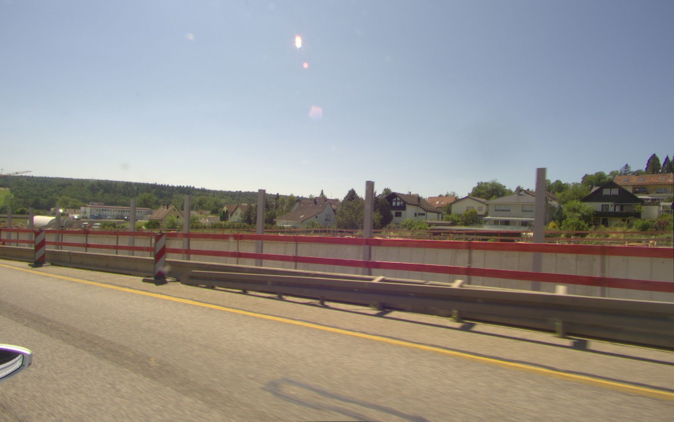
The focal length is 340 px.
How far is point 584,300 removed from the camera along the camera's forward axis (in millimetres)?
25285

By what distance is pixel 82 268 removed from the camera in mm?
10910

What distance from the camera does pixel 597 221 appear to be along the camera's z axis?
6654 cm

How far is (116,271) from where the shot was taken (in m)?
10.2

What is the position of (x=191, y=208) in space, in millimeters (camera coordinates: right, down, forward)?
(-7206, -436, 17017)

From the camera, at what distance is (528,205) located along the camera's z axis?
66.8 metres

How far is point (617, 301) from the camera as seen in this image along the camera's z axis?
24313mm

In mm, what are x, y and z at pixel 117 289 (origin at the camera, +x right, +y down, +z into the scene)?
(-4787, 1510, 7513)

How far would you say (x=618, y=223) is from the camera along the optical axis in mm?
59065

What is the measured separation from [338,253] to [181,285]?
1180 inches

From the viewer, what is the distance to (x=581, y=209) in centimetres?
6242

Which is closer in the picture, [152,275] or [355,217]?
[152,275]

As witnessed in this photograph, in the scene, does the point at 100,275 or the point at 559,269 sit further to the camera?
the point at 559,269

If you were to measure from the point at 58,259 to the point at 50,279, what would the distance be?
11.6 feet

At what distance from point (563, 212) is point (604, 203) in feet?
33.5

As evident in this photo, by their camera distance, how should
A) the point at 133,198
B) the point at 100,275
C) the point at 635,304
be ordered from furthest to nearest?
the point at 635,304, the point at 133,198, the point at 100,275

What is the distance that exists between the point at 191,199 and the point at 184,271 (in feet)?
30.1

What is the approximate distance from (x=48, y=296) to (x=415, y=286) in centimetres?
2896

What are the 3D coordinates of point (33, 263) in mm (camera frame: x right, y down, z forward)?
(-10257, 1509, 11638)

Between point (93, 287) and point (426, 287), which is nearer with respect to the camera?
point (93, 287)

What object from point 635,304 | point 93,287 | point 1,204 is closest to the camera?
point 93,287

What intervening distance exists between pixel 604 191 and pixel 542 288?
73.5 m

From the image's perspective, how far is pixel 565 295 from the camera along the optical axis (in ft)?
85.2
